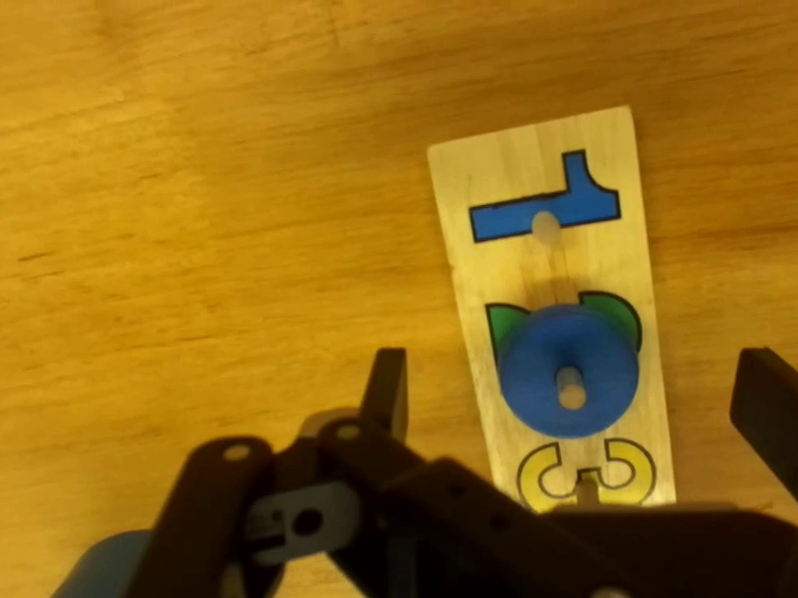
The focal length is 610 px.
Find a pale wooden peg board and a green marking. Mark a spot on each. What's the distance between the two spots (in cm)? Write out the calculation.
Pale wooden peg board: at (494, 168), depth ≈ 16.9 cm
Green marking: at (606, 303), depth ≈ 17.6 cm
Difference in the image plane ≈ 5.0 cm
Depth difference = 17.6 − 16.9 = 0.7 cm
Straight-line distance = √(difference in the image plane² + depth difference²) = √(5.0² + 0.7²) = 5.0 cm
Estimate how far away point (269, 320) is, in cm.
19.2
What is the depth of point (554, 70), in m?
0.164
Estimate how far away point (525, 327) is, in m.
0.171
